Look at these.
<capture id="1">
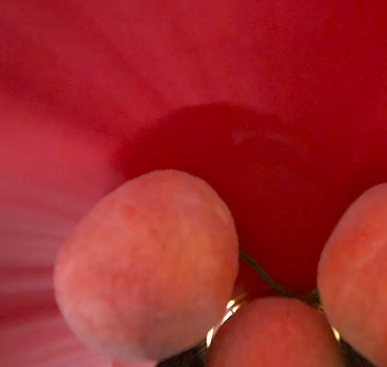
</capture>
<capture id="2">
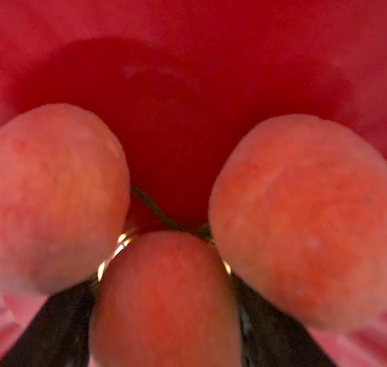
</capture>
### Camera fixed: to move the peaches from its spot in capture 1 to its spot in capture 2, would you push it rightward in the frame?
No.

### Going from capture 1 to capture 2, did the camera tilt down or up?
Down.

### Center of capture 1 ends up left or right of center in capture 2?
Left.

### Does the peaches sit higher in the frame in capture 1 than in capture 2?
No.

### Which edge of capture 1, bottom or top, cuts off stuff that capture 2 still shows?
Bottom.

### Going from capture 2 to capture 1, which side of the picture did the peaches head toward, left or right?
Right.

